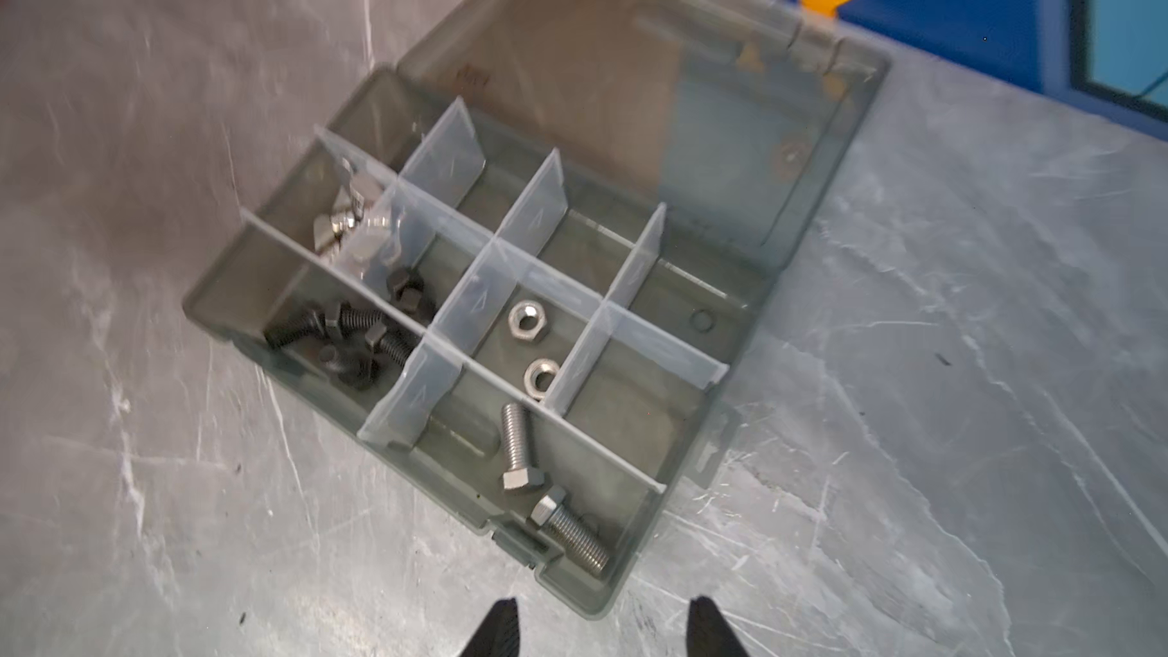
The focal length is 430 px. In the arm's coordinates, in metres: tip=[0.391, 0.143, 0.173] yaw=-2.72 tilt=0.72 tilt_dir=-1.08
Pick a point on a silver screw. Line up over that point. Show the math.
Silver screw: at (524, 477)
Spot straight below the gripper: (615, 540)
Offset right in the picture: about -0.050 m
Offset up in the picture: about 0.033 m
Picture right, in the arm's axes = (cos(yaw), sin(yaw)) = (cos(-2.72), sin(-2.72)) = (-0.912, -0.409)
Picture up, in the arm's axes = (-sin(yaw), cos(yaw)) = (0.409, -0.912)
Move = offset right * picture right + offset up * picture up = -0.050 * (-0.912, -0.409) + 0.033 * (0.409, -0.912) = (0.059, -0.010) m
Goal = tip + move = (0.391, 0.143) + (0.059, -0.010) = (0.450, 0.133) m
Distance to move = sqrt(0.059^2 + (-0.010)^2) = 0.060 m
Lined up to begin with (within 0.02 m)? 0.060 >= 0.02, so no
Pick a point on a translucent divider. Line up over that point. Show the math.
Translucent divider: at (443, 169)
Spot straight below the gripper: (615, 540)
Offset right in the picture: about -0.109 m
Offset up in the picture: about 0.220 m
Picture right, in the arm's axes = (cos(yaw), sin(yaw)) = (cos(-2.72), sin(-2.72)) = (-0.912, -0.409)
Picture up, in the arm's axes = (-sin(yaw), cos(yaw)) = (0.409, -0.912)
Move = offset right * picture right + offset up * picture up = -0.109 * (-0.912, -0.409) + 0.220 * (0.409, -0.912) = (0.189, -0.156) m
Goal = tip + move = (0.391, 0.143) + (0.189, -0.156) = (0.580, -0.013) m
Distance to move = sqrt(0.189^2 + (-0.156)^2) = 0.245 m
Lined up to begin with (within 0.02 m)? 0.245 >= 0.02, so no
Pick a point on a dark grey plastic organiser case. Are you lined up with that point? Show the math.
Dark grey plastic organiser case: at (601, 151)
Spot straight below the gripper: (615, 540)
Offset right in the picture: about -0.006 m
Offset up in the picture: about 0.255 m
Picture right, in the arm's axes = (cos(yaw), sin(yaw)) = (cos(-2.72), sin(-2.72)) = (-0.912, -0.409)
Picture up, in the arm's axes = (-sin(yaw), cos(yaw)) = (0.409, -0.912)
Move = offset right * picture right + offset up * picture up = -0.006 * (-0.912, -0.409) + 0.255 * (0.409, -0.912) = (0.110, -0.230) m
Goal = tip + move = (0.391, 0.143) + (0.110, -0.230) = (0.501, -0.087) m
Distance to move = sqrt(0.110^2 + (-0.230)^2) = 0.255 m
Lined up (within 0.02 m)? 0.255 >= 0.02, so no
